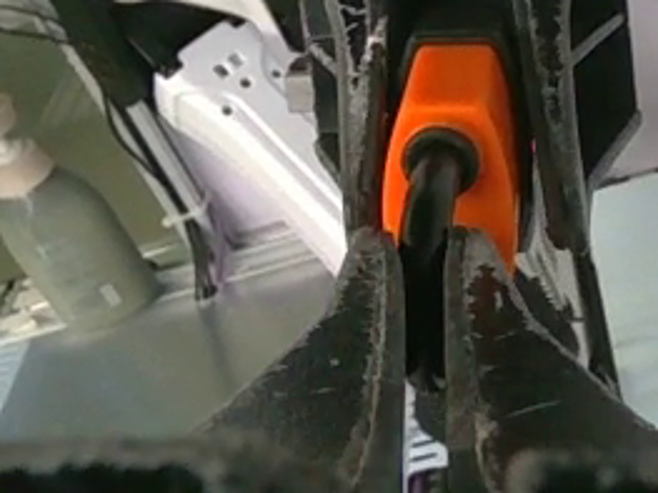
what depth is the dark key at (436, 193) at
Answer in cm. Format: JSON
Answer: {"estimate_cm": 15.1}
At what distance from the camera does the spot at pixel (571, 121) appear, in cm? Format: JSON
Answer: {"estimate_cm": 18.3}
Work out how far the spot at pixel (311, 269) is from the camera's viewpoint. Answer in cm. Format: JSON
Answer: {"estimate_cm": 86.9}
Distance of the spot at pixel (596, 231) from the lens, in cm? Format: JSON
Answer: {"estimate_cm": 76.8}
